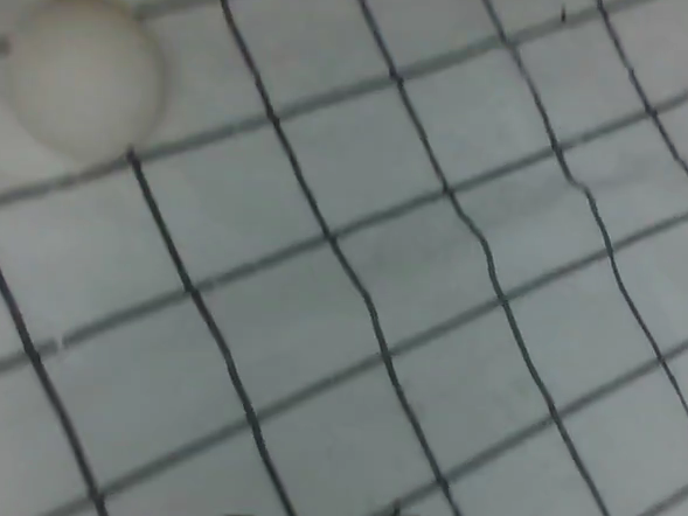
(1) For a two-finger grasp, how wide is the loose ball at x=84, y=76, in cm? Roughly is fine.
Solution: Close to 4 centimeters.
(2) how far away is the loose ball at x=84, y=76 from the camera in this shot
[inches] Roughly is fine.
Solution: Roughly 11 inches from the viewpoint.
